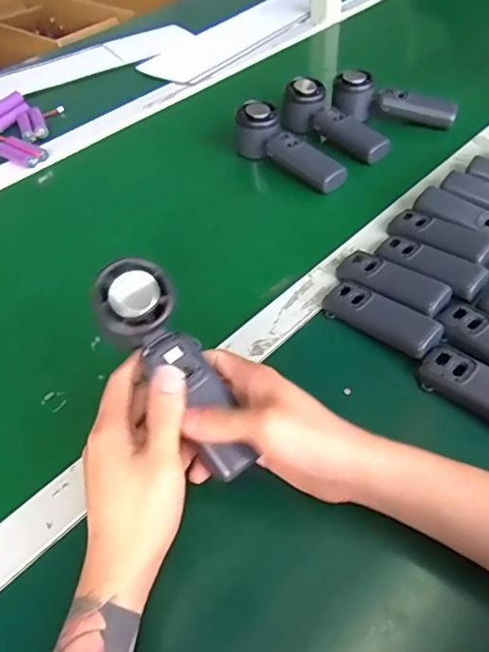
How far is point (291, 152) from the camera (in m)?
0.626
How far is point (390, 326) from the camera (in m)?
0.471
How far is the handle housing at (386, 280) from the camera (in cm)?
50.6
